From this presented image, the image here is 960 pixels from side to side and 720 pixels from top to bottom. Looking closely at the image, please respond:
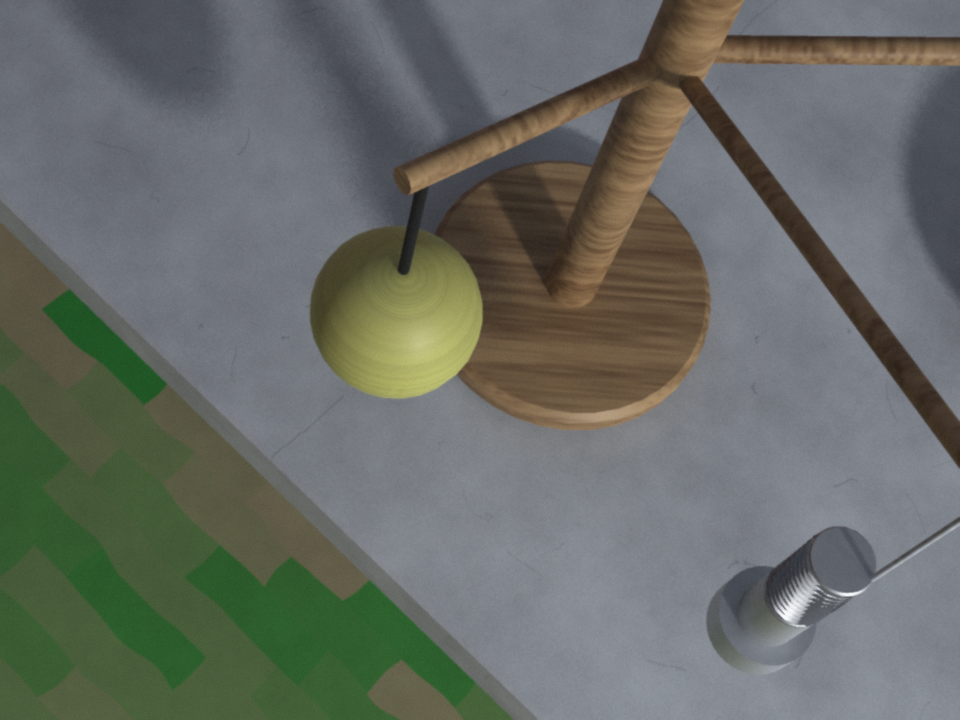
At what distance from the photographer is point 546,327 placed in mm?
584

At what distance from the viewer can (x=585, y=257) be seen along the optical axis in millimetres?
550

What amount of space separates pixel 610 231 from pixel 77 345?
100.9 centimetres

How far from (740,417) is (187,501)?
2.923 ft

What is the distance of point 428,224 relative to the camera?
2.000ft

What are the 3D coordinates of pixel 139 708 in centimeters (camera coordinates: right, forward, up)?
(-30.1, 131.6, -30.8)

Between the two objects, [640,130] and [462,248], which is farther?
[462,248]

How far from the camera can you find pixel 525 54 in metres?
0.650

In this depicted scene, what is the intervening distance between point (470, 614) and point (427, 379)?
0.115m

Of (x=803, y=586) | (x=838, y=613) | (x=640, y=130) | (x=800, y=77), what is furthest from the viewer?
(x=800, y=77)

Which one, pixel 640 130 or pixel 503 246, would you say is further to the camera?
pixel 503 246

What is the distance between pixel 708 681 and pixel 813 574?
0.548 ft

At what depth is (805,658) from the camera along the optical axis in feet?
1.841

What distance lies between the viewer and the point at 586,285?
0.571m

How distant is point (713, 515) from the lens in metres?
0.578

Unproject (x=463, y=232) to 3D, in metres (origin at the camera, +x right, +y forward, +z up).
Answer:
(-0.007, 0.595, 0.051)

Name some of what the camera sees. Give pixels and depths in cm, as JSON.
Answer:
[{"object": "ball", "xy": [395, 313], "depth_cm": 46.1}]

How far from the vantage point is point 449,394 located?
0.582m
